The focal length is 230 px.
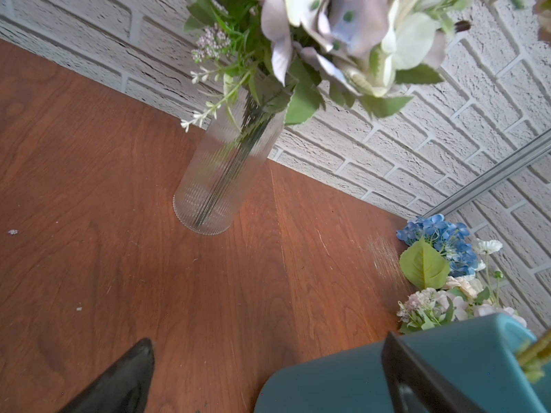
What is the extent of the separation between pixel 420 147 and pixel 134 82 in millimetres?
631

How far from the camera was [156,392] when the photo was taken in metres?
0.192

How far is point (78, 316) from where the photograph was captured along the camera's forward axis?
19.4 cm

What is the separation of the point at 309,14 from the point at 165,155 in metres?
0.315

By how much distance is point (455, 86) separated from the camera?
48.8 cm

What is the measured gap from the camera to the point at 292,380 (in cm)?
19.7

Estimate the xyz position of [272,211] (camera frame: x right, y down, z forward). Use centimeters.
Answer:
(-0.6, 1.0, 41.5)

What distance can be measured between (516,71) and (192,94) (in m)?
0.638

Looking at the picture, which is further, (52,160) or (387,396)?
(52,160)

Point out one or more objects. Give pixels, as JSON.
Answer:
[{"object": "clear ribbed glass vase", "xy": [220, 179]}]

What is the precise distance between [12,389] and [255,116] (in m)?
0.271

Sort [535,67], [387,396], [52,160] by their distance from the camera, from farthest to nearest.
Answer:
[535,67]
[52,160]
[387,396]

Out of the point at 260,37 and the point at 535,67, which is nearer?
the point at 260,37

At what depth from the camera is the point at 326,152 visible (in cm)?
55.7

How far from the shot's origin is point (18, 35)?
13.05 inches

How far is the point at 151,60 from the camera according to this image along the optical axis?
0.377 m

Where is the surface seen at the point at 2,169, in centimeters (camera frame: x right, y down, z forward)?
(-27.6, -3.5, 22.8)

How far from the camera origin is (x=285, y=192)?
470 millimetres
